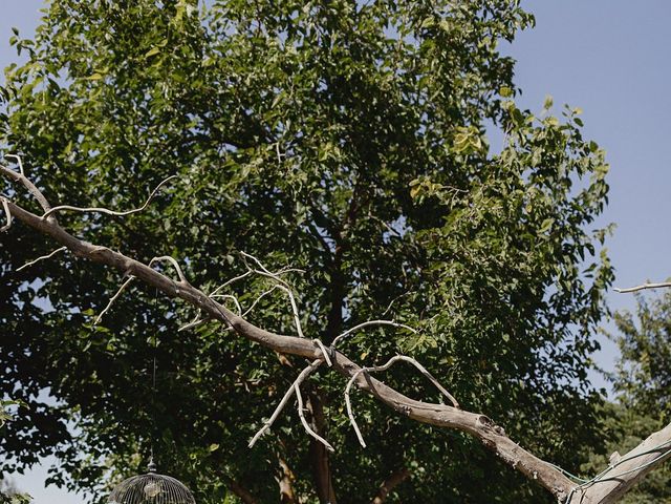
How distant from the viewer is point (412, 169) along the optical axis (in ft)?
28.8

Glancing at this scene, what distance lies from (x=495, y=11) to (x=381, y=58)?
4.92ft

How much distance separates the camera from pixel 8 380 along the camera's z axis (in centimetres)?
779

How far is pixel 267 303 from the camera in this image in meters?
7.43

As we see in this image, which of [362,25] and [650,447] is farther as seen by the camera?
[362,25]

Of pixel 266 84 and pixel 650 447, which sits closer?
pixel 650 447

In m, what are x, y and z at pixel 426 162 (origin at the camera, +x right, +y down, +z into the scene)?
(0.96, -0.95, 8.70)

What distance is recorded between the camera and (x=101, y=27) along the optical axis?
8.65 metres

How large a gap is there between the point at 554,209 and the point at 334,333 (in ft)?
8.14

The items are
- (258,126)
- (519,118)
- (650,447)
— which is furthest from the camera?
(258,126)

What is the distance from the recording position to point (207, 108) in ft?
27.9

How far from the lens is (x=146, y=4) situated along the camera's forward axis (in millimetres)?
8664

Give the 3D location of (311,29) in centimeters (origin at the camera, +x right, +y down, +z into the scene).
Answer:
(-24, -224, 833)

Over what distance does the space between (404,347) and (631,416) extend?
12837 millimetres

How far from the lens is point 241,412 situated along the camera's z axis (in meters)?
7.94

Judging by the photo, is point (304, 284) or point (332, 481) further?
point (332, 481)

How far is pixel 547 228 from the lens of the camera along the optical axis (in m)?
7.18

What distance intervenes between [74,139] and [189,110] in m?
1.20

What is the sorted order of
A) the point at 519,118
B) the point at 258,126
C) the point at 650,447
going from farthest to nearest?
the point at 258,126
the point at 519,118
the point at 650,447

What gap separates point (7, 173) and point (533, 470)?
2981 mm

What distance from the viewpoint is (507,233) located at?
293 inches

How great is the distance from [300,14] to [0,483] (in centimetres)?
572

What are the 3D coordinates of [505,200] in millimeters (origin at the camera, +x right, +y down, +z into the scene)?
(1502, -457, 7266)
